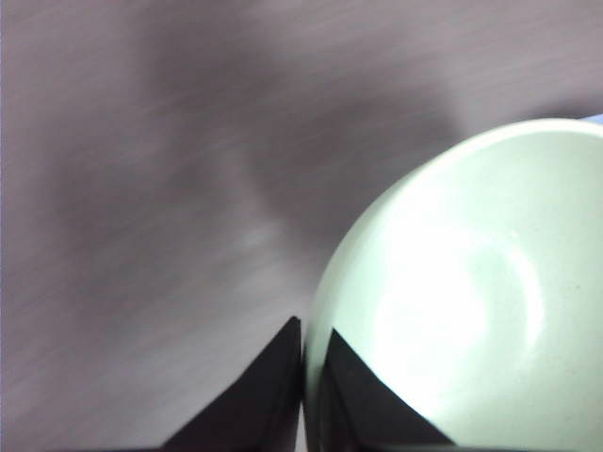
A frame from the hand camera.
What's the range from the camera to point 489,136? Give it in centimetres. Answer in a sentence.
Seen from the camera, point 489,136 lies at a depth of 10.9 cm.
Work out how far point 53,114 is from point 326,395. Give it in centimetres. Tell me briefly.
Straight-line distance, point 53,114 to point 326,395: 24.3 cm.
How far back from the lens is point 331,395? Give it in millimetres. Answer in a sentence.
The distance from the camera to point 331,395 is 85 mm.
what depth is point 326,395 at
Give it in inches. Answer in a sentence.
The range from the camera to point 326,395 is 3.6 in.
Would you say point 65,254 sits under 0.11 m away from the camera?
No
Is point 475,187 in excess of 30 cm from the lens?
No
